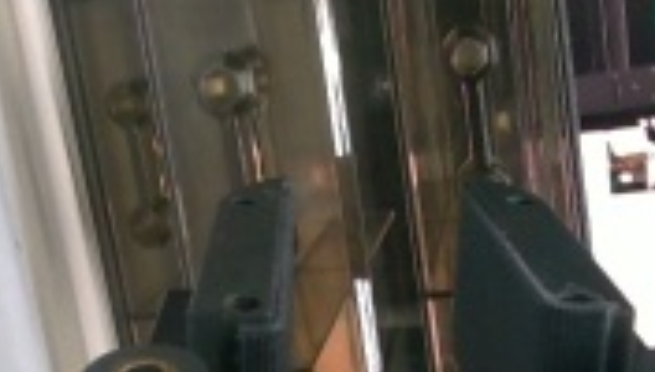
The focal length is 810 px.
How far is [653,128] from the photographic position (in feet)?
5.281

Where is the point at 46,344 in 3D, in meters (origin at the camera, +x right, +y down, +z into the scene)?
(-0.055, 0.031, 0.158)

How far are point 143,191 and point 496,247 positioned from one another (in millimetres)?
90

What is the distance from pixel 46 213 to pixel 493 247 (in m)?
0.098

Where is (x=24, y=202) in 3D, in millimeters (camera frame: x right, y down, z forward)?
(-58, 3, 153)

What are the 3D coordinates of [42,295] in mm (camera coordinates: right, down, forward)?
(-56, 21, 157)

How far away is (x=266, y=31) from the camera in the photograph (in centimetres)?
14.2

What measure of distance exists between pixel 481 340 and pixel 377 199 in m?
0.065

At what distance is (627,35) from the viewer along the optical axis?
161.7cm

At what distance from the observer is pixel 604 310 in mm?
78

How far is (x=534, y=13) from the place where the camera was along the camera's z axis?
13.6 cm

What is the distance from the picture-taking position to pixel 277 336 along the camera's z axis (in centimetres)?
7.6

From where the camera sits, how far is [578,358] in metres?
0.078

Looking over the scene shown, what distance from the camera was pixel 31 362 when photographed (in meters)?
0.153

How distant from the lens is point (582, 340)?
0.078m
